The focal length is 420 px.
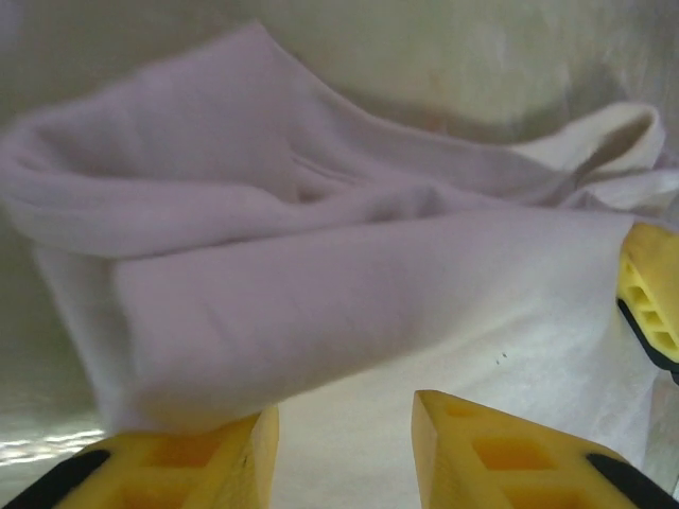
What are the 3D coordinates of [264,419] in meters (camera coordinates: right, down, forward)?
(-0.015, 0.033, 0.082)

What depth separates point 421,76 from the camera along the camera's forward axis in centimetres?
12.1

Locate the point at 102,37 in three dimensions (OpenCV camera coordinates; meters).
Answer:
(-0.045, -0.041, 0.078)

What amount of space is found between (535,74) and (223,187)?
126 mm

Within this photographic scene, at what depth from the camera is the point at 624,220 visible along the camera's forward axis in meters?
0.175

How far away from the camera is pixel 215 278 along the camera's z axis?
0.076m

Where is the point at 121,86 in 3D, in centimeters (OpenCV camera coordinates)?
(-4.2, -3.2, 7.9)

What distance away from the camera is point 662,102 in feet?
0.680

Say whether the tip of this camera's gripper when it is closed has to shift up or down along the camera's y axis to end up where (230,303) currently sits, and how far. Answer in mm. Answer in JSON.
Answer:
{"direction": "up", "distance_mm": 21}

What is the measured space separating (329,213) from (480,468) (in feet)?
0.191

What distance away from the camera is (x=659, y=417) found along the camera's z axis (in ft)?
1.092

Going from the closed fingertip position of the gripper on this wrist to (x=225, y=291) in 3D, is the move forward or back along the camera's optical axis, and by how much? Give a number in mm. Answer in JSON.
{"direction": "back", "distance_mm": 19}

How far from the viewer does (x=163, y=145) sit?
0.076 m

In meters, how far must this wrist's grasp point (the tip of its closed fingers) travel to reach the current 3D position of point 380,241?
0.034

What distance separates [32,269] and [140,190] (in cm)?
3.0

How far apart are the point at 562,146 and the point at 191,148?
0.456 ft

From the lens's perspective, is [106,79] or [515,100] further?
[515,100]

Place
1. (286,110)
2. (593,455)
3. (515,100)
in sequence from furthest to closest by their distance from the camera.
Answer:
(515,100) → (286,110) → (593,455)

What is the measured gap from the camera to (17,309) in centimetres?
8.0

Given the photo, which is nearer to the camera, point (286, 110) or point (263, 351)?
point (263, 351)

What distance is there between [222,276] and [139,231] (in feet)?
0.053

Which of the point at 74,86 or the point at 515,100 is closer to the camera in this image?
the point at 74,86

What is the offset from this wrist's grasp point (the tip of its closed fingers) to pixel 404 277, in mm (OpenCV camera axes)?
(15, -24, 6)

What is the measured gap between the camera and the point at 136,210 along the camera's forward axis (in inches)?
2.77

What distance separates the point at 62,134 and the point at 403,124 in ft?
0.281

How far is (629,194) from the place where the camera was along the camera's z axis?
18.4 cm

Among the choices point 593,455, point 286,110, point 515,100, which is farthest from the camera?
point 515,100
